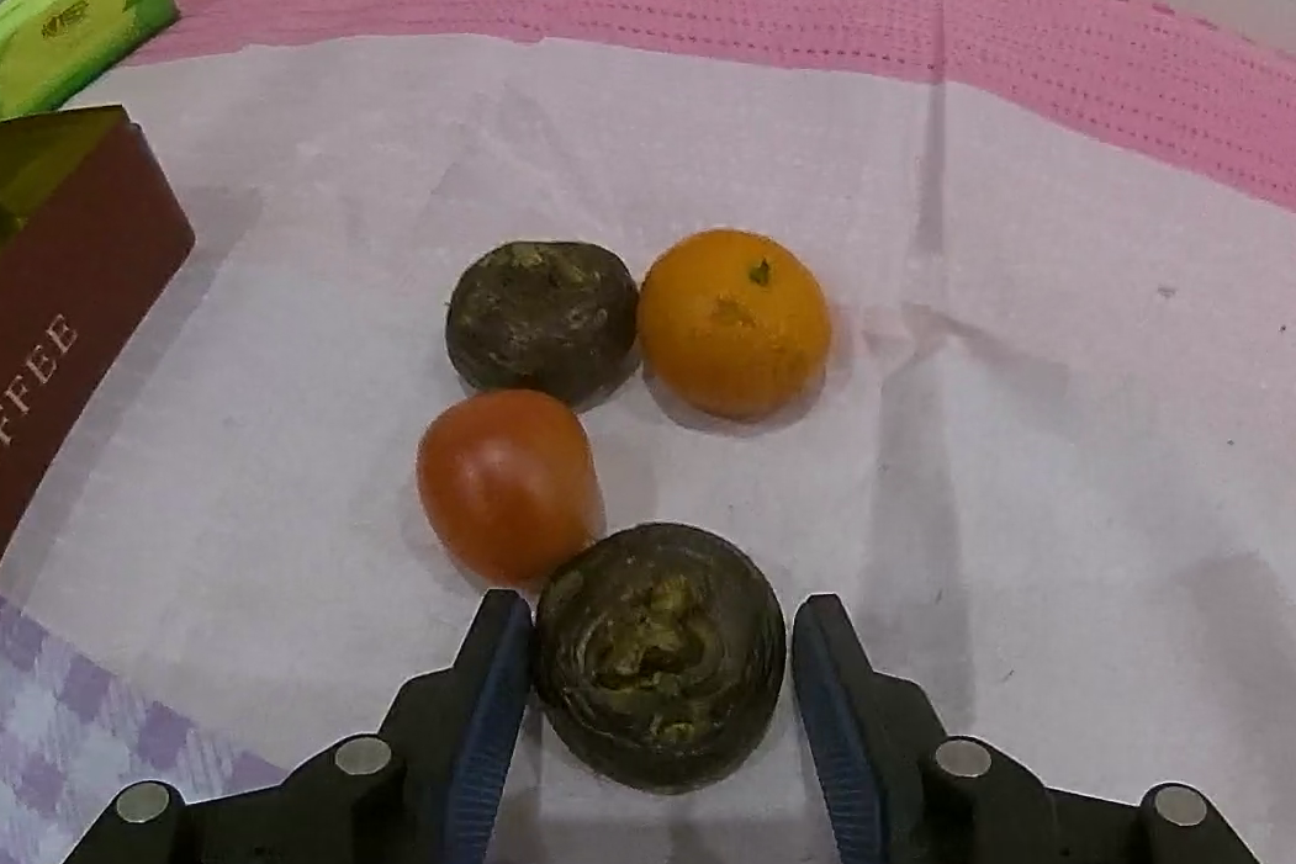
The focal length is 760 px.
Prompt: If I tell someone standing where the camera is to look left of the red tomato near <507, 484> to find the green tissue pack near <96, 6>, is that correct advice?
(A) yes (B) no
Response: (A)

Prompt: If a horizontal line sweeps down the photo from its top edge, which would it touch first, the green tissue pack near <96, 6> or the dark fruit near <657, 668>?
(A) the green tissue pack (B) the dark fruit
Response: (A)

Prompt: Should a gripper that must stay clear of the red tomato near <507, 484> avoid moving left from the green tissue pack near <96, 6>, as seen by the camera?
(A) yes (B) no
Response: (B)

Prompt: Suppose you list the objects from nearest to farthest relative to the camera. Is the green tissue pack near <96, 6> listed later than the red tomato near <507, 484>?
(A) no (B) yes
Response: (B)

